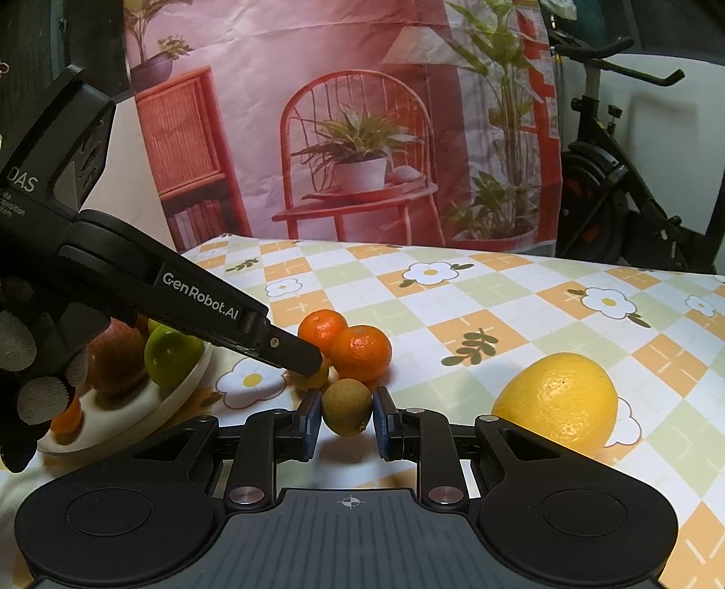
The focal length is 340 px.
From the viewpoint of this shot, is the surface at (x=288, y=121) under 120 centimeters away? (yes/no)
Yes.
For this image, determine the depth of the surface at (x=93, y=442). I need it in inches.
About 7 inches from the camera.
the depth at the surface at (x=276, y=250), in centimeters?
Estimated at 48 centimeters.
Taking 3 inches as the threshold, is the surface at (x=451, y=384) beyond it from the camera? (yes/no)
Yes.
